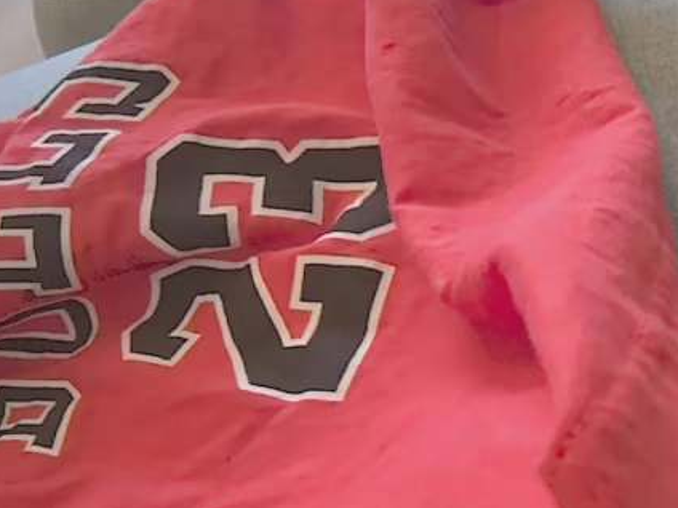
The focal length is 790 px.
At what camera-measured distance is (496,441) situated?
0.159 metres

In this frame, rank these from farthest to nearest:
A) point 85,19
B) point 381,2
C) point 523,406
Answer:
point 85,19
point 381,2
point 523,406

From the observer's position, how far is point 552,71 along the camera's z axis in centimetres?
22.9

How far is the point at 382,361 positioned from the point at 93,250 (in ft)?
0.307

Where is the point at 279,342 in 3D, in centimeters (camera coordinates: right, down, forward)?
(-1.5, 2.4, 22.5)

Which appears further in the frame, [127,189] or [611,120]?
[127,189]

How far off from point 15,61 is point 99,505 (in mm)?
1469

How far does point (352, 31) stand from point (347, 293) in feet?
0.313

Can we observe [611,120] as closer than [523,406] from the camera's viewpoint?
No

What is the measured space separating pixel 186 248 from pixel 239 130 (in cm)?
3.9

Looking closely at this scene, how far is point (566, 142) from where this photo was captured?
8.03 inches

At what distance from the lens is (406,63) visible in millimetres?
228

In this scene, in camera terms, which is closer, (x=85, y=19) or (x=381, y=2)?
(x=381, y=2)

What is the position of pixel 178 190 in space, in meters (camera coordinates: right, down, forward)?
(-0.043, -0.017, 0.255)

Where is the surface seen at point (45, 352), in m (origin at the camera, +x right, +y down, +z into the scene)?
(-0.081, 0.030, 0.264)

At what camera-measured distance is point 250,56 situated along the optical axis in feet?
0.931

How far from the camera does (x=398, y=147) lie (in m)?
0.213

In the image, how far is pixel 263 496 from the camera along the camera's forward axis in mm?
190

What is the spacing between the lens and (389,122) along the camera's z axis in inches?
8.61

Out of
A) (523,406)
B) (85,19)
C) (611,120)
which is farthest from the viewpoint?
(85,19)

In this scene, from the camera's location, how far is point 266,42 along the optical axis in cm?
28.5
